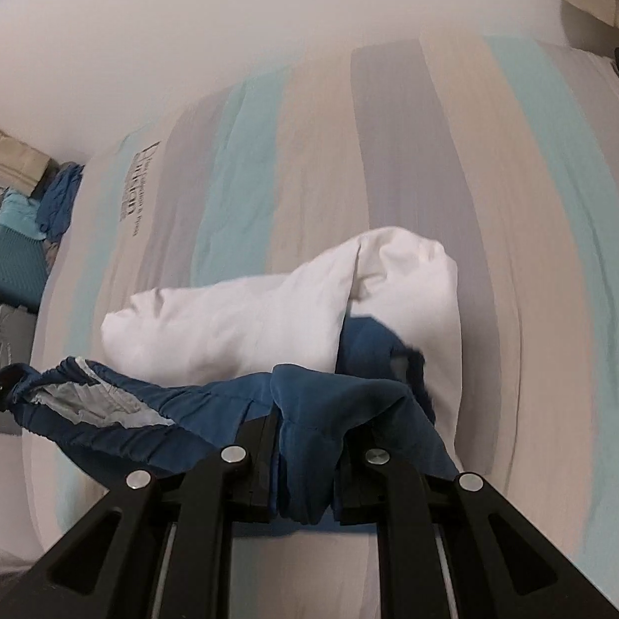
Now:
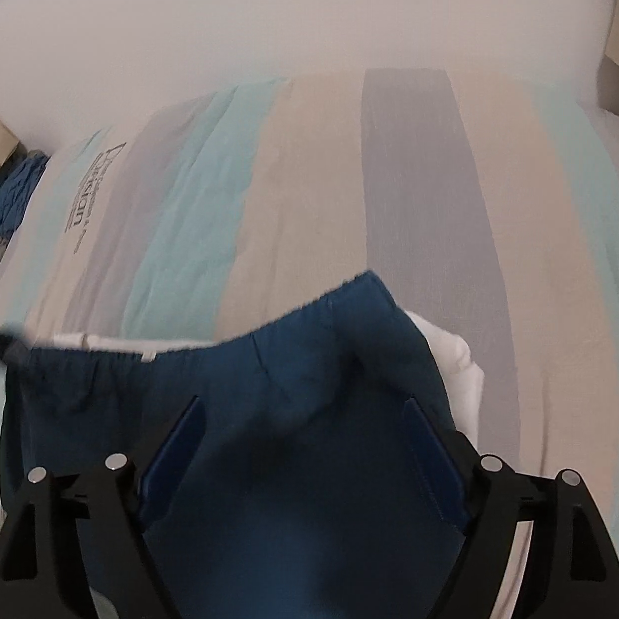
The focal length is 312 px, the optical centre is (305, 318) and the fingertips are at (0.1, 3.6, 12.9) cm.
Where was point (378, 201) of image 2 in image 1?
[372, 156]
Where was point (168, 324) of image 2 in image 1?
[228, 266]
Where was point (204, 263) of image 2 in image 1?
[251, 219]
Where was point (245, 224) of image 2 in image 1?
[278, 184]
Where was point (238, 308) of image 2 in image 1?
[281, 245]
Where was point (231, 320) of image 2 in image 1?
[277, 256]
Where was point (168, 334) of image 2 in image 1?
[229, 275]
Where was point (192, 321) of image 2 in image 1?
[247, 261]
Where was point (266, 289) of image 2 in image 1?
[299, 228]
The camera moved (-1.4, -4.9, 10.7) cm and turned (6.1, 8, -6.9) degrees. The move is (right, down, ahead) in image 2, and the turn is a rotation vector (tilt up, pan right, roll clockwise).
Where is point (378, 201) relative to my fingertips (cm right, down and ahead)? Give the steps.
Match in image 1: (372, 156)
Lens distortion: too large to triangulate
Depth: about 30.0 cm
Right of the camera: about 7.6 cm
Down from the camera: about -12.2 cm
Offset = (right, down, depth) - fingertips = (7.6, -12.2, 30.0) - (0.1, 3.6, 12.9) = (7.5, -15.8, 17.1) cm
Between the fingers? no
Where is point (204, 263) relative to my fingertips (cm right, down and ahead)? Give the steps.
Match in image 1: (251, 219)
Lens distortion: too large to triangulate
Depth: about 30.5 cm
Right of the camera: about -10.4 cm
Down from the camera: about -5.7 cm
Offset = (right, down, depth) - fingertips = (-10.4, -5.7, 30.5) - (0.1, 3.6, 12.9) = (-10.5, -9.3, 17.6) cm
Between the fingers? no
